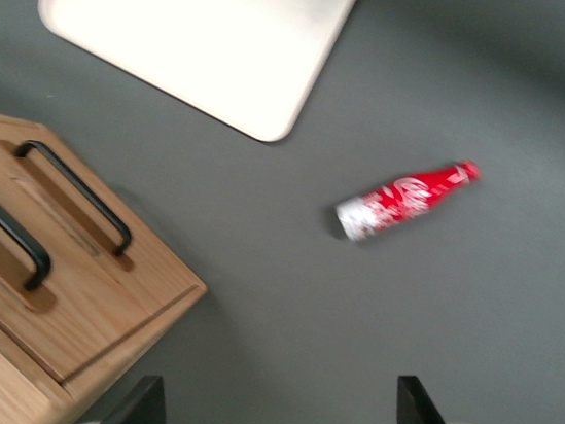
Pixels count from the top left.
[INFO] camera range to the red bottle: 20 inches
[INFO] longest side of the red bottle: 8 inches
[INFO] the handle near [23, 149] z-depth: 18 inches
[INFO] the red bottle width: 2 inches
